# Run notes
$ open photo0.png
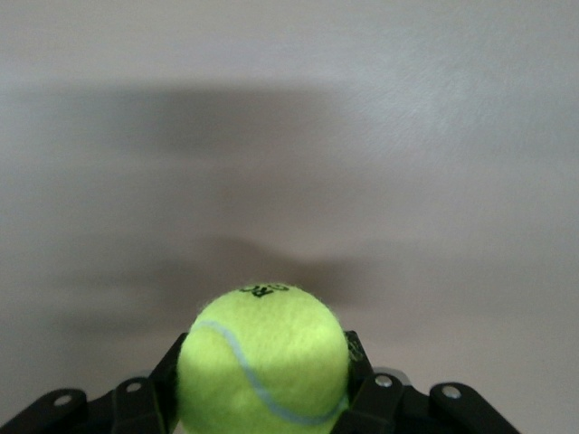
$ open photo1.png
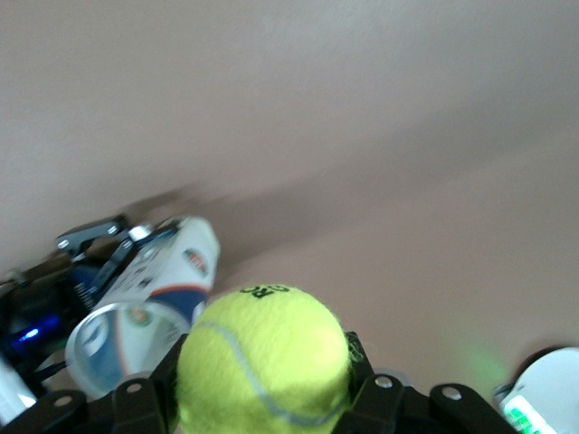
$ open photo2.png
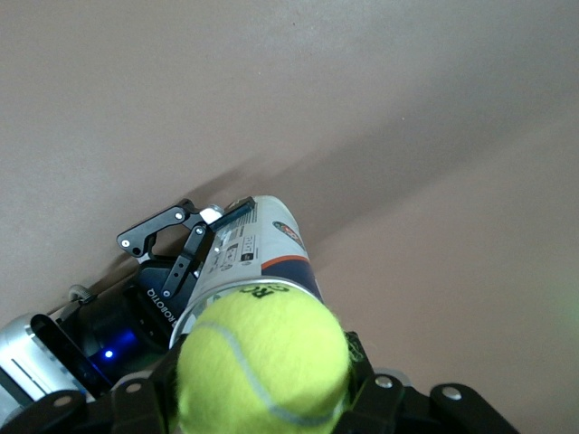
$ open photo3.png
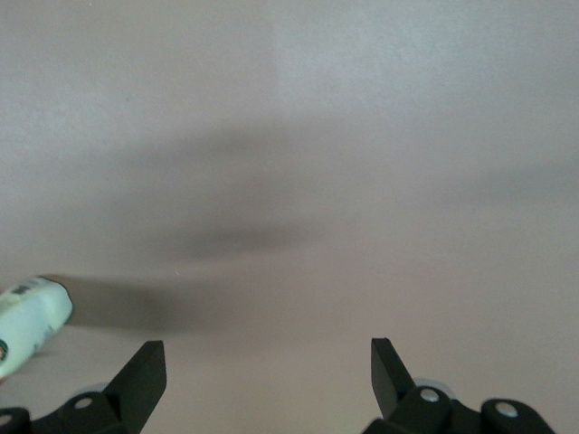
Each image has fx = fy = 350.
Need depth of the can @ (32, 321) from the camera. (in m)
The range from the camera to the can @ (32, 321) is 0.379 meters.
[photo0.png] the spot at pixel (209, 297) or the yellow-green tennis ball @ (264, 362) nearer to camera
In the depth comparison of the spot at pixel (209, 297) and the yellow-green tennis ball @ (264, 362), the closer one is the yellow-green tennis ball @ (264, 362).
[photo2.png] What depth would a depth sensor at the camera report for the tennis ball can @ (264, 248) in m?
The camera sees the tennis ball can @ (264, 248) at a depth of 0.190 meters.
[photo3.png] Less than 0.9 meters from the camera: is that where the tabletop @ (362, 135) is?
yep
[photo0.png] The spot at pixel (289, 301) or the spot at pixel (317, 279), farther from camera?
Of the two, the spot at pixel (289, 301) and the spot at pixel (317, 279), the farther is the spot at pixel (317, 279).
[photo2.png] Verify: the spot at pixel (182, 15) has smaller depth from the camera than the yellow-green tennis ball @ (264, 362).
nope
